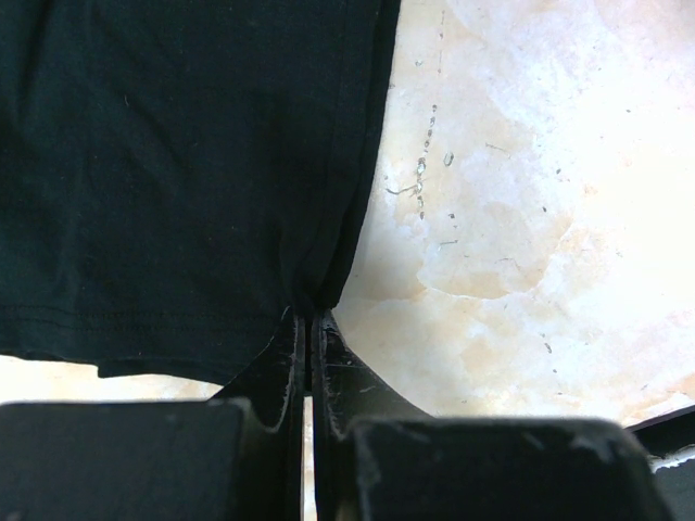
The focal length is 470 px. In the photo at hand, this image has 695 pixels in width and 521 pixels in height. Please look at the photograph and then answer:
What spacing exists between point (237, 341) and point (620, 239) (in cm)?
11.8

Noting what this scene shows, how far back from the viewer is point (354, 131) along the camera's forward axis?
13.8cm

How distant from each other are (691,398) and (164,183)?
168 mm

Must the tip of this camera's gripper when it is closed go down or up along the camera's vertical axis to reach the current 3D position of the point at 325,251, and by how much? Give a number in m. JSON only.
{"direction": "up", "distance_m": 0.022}

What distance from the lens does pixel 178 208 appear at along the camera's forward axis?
14.9 centimetres

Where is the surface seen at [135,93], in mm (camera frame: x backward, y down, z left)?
(-145, -53, 68)

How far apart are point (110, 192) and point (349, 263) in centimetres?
8.4

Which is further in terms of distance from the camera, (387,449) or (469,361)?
(469,361)

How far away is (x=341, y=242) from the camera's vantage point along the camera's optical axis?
5.73 inches

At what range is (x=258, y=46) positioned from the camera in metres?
0.137

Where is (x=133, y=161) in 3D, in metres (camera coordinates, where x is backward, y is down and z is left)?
(-0.149, -0.033, 0.071)

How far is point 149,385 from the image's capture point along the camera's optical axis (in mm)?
170

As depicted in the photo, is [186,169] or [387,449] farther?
[186,169]

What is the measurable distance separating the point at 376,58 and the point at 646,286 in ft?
0.322

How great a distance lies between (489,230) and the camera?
0.139m

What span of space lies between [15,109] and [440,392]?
0.561 ft

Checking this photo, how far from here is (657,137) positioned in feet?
0.418

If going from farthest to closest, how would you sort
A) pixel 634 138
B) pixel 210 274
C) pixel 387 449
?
pixel 210 274, pixel 634 138, pixel 387 449

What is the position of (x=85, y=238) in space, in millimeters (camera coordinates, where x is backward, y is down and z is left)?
(-155, -8, 91)

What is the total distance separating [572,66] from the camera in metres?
0.128

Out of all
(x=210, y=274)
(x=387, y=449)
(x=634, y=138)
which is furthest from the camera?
(x=210, y=274)

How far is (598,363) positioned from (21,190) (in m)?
0.196

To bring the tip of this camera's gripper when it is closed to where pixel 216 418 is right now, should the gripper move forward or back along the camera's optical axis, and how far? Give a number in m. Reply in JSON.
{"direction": "back", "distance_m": 0.116}

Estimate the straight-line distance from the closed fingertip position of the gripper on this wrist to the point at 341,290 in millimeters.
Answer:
14

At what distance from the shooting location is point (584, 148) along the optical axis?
131 mm

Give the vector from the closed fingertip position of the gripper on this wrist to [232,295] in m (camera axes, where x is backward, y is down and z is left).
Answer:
(-0.003, -0.008, 0.026)

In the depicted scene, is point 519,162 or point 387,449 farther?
point 519,162
